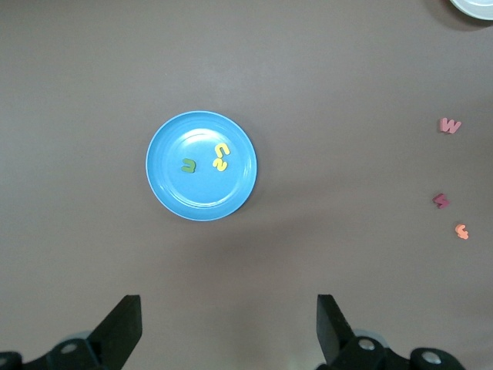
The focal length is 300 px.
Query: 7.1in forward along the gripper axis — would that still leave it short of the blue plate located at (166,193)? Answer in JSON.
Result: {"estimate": true}
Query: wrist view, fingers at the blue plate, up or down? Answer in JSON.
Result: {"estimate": "up"}
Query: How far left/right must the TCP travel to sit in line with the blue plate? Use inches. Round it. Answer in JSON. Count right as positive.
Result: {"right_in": -6}
